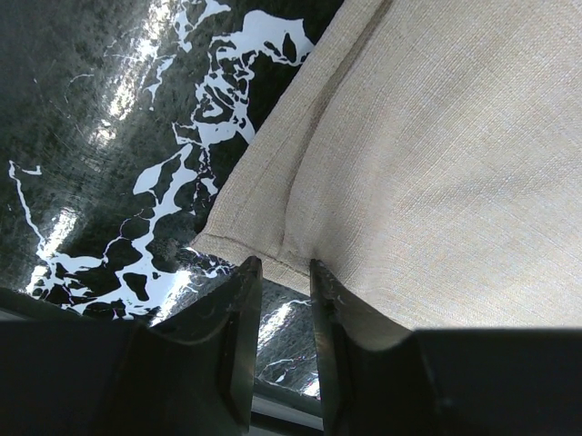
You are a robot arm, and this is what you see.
### Using depth, how far is the surface at (71, 279) from the surface at (284, 395)? Roughly is fine.
approx. 5 inches

### How far away from the viewer does the surface at (71, 279) sit? Roughly is fine.
approx. 6 inches

### How far is the surface at (451, 82) from where the picture was taken? Roughly is fine.
approx. 5 inches

### I'm trying to figure out if the surface at (506, 191) or the surface at (240, 366) is closer to the camera. Which?
the surface at (240, 366)

### From this vantage point, how far off is the surface at (284, 395)? Roughly is fine.
approx. 9 inches

